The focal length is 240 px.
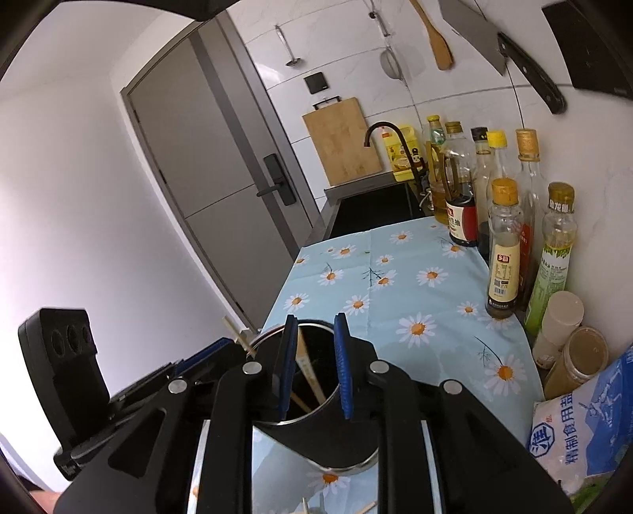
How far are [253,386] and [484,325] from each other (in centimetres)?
34.8

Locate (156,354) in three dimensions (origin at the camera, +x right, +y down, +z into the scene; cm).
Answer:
(-93.5, 54.7, 114.4)

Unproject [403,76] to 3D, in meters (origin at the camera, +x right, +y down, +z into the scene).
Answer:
(0.343, -0.707, 0.679)

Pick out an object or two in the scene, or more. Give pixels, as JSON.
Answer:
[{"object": "salt bag", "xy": [582, 431]}]

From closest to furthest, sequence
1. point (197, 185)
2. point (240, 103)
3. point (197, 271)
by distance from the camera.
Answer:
1. point (240, 103)
2. point (197, 185)
3. point (197, 271)

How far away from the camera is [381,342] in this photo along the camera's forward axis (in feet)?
1.151

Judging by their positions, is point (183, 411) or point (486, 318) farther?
point (486, 318)

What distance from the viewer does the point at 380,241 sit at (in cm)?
61.2

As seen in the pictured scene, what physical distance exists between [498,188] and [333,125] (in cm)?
91.1

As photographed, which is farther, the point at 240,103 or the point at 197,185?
the point at 197,185

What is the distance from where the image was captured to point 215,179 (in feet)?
4.087

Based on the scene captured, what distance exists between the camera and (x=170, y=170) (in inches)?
48.99

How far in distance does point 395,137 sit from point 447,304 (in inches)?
31.59

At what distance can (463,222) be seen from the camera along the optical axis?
423 millimetres

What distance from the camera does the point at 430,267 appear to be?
0.448 m

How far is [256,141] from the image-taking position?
108.5cm

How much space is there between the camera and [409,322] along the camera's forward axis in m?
0.361

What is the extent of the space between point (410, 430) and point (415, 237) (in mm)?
569
